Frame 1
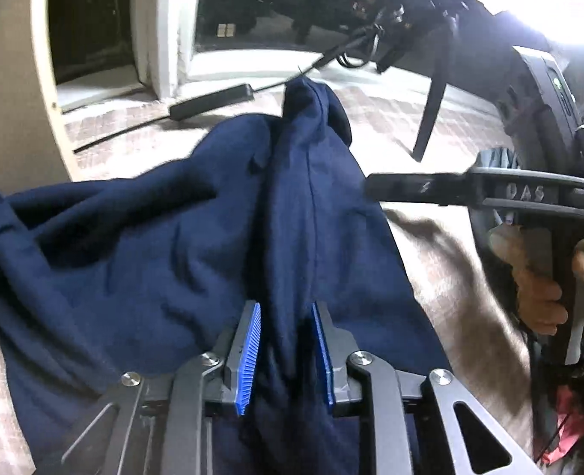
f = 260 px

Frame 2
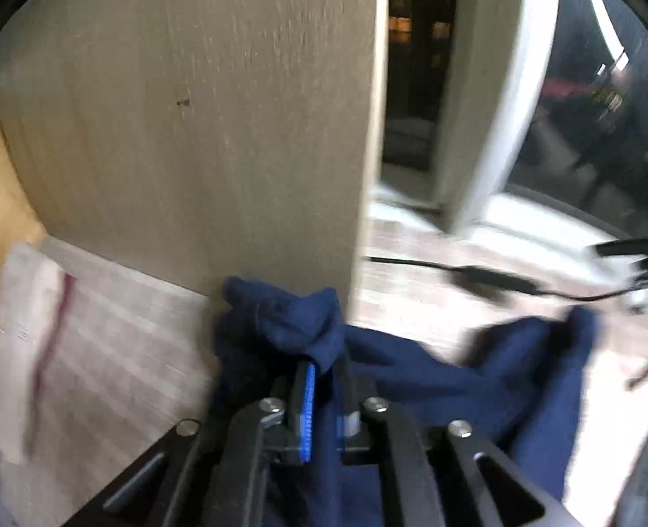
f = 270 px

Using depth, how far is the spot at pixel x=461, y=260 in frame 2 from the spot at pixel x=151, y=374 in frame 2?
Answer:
approximately 27.1 centimeters
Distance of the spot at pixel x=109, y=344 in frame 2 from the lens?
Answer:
approximately 18.2 centimeters
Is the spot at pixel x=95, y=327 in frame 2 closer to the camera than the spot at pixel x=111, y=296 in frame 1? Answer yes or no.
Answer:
no
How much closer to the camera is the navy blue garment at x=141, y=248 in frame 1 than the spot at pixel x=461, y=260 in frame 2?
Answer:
7.7 centimeters
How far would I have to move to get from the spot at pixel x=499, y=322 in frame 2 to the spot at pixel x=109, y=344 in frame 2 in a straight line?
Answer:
approximately 33.3 centimeters
